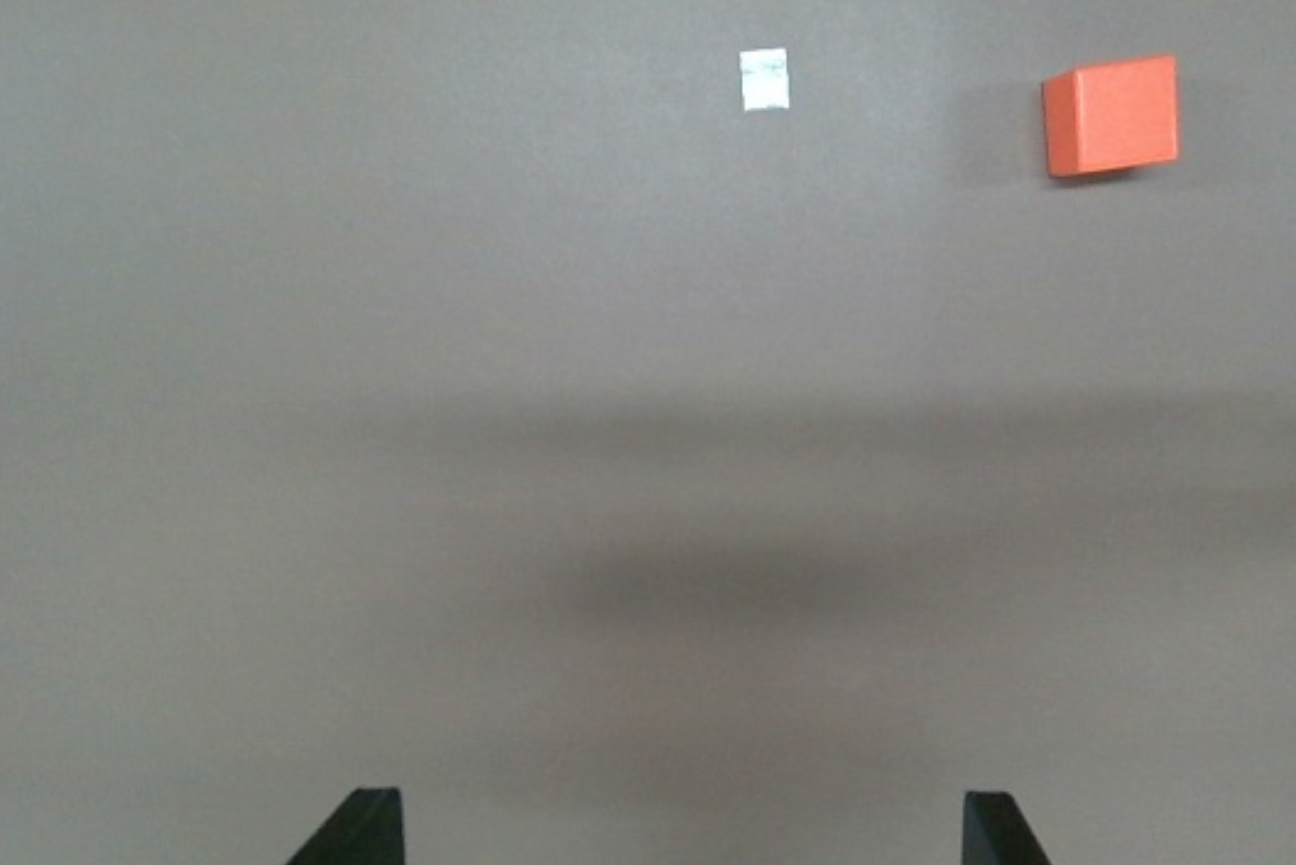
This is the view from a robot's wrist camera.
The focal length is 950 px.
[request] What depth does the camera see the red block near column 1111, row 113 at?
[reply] approximately 46.3 cm
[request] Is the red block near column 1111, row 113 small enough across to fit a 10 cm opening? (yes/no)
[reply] yes
